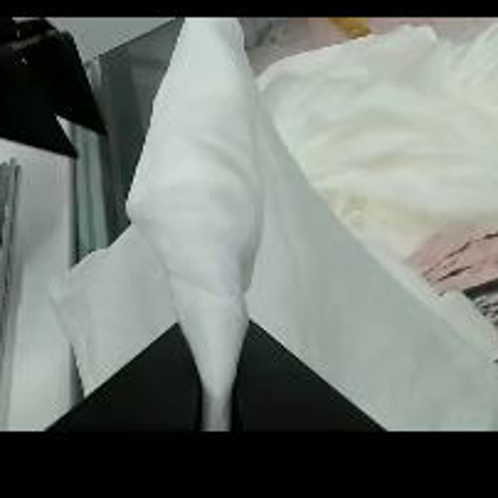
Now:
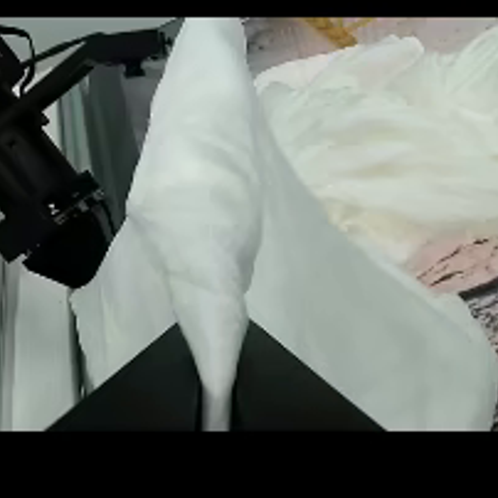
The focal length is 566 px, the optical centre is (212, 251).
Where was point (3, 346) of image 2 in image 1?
[5, 335]
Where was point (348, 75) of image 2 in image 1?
[358, 65]
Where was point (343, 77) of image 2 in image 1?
[353, 67]
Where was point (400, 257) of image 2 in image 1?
[406, 251]
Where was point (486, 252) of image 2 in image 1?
[497, 247]
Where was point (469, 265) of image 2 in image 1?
[479, 259]
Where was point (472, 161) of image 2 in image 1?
[481, 152]
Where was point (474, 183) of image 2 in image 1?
[483, 175]
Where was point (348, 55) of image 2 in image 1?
[360, 45]
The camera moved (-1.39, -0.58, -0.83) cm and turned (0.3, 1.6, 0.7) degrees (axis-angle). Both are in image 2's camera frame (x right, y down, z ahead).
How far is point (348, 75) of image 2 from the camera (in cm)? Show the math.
Match in image 1: (358, 65)
Lens distortion: small
With the camera's turn undone = (358, 65) rotated by (-0.3, -1.6, -0.7) degrees = (339, 68)
Parallax in x = 339 - 348 = -9 px, too small to triangulate
Depth by eye ≈ 65.8 cm
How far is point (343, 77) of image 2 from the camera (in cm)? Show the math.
Match in image 1: (353, 67)
Lens distortion: small
With the camera's turn undone = (353, 67) rotated by (-0.3, -1.6, -0.7) degrees = (334, 70)
Parallax in x = 334 - 343 = -9 px, too small to triangulate
Depth by eye ≈ 65.4 cm
